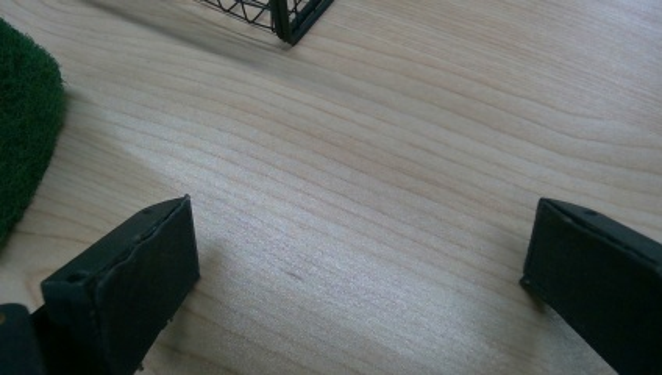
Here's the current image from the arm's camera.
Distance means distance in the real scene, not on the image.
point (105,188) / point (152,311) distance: 2.5 in
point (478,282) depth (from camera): 3.7 in
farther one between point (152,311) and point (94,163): point (94,163)
